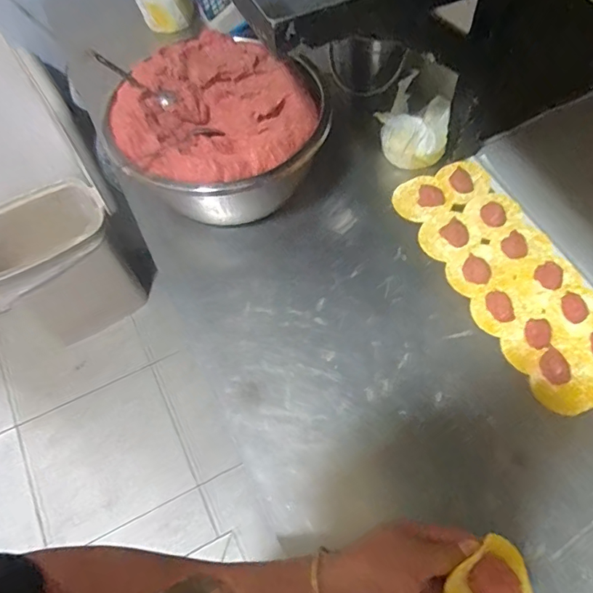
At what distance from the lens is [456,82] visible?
66.3 cm

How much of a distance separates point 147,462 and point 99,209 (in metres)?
0.660

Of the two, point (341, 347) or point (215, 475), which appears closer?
point (215, 475)

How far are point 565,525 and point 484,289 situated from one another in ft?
0.940

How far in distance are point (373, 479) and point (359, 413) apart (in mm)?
74

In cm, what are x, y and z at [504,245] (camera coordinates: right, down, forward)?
(28.4, -6.8, 65.0)

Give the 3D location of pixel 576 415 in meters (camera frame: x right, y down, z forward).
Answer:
(0.325, 0.138, 0.542)

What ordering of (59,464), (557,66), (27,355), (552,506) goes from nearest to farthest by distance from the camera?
1. (552,506)
2. (557,66)
3. (59,464)
4. (27,355)

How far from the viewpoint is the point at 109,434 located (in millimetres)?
1355

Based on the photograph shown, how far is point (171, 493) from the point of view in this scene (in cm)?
126.5

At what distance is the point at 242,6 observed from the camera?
0.484 meters

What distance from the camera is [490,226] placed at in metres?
0.669

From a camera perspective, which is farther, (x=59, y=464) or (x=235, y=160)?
(x=59, y=464)

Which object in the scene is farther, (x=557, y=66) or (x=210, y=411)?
(x=557, y=66)

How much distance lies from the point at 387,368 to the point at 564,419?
210mm

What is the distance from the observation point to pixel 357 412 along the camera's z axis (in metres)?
0.562

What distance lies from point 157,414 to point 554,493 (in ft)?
3.572

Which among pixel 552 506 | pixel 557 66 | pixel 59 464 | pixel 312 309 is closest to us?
pixel 552 506

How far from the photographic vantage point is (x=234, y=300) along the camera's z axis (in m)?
0.625

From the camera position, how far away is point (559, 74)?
728 millimetres

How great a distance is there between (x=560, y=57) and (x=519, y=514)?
62.8cm

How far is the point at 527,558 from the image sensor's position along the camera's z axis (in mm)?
476

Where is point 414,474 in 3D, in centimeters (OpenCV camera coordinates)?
(13.3, 19.9, 53.1)
